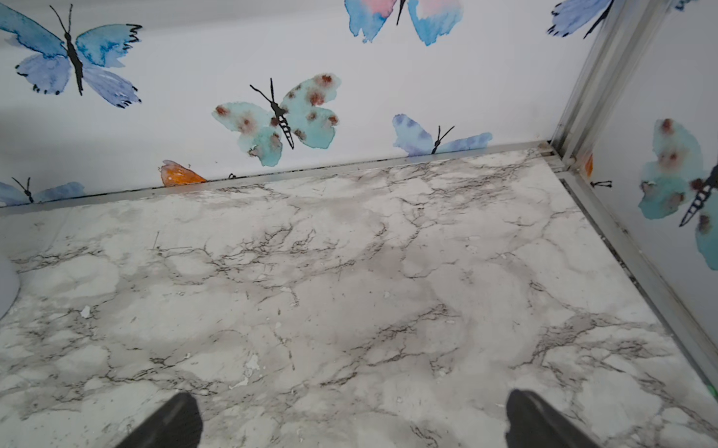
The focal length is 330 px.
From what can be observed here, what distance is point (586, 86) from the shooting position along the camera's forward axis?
0.397 meters

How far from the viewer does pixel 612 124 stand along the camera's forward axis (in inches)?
15.69

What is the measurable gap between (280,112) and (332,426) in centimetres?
30.7

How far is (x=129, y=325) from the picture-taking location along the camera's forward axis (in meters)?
0.290

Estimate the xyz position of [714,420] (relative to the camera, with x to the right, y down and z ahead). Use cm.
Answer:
(24.7, 12.8, 23.9)

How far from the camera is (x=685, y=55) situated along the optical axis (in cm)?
31.9

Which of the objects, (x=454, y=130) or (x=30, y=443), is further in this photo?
(x=454, y=130)

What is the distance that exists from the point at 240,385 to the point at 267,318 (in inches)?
2.17

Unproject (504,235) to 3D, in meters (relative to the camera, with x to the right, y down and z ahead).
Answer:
(0.149, 0.011, 0.346)

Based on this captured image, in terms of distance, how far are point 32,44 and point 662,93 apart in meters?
0.623

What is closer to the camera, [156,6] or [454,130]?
[156,6]

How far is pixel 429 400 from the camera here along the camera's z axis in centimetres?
24.9

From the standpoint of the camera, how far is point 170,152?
0.404 meters

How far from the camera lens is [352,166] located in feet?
1.411

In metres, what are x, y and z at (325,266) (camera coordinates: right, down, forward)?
(-0.034, 0.040, 0.326)

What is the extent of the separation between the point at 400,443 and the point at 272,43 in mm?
353

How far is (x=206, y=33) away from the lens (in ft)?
1.050

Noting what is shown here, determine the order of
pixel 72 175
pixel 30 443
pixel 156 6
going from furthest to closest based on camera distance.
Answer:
pixel 72 175
pixel 156 6
pixel 30 443

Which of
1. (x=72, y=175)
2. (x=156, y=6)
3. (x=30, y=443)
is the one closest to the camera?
(x=30, y=443)

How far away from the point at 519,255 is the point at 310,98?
272mm

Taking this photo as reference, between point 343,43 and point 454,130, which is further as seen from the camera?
point 454,130

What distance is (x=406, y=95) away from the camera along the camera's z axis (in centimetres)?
38.8

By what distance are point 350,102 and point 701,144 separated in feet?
1.096
